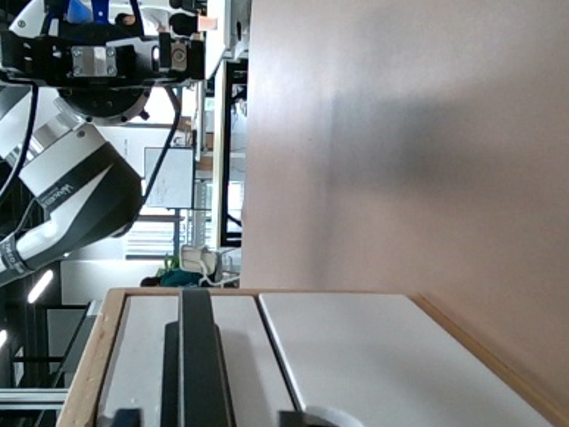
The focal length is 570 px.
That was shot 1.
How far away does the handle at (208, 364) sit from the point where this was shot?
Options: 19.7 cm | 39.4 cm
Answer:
19.7 cm
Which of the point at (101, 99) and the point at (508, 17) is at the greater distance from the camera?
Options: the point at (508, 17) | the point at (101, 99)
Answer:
the point at (101, 99)
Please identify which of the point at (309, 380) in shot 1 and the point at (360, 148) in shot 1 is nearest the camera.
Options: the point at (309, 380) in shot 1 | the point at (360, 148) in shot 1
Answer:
the point at (309, 380) in shot 1
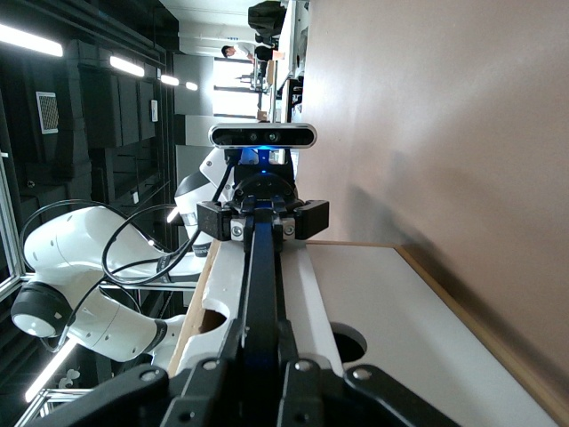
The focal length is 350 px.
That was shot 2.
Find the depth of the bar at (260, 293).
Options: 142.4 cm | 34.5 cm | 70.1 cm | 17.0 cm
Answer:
17.0 cm
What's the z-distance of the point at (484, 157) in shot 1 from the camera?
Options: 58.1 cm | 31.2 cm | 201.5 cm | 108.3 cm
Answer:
31.2 cm
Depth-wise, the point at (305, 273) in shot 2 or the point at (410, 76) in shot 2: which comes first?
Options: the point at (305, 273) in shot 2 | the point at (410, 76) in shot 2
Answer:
the point at (305, 273) in shot 2
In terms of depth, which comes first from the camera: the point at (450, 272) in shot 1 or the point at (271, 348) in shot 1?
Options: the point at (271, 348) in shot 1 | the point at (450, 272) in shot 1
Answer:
the point at (271, 348) in shot 1
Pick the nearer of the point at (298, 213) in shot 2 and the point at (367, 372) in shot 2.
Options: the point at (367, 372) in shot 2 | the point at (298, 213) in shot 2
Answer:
the point at (367, 372) in shot 2
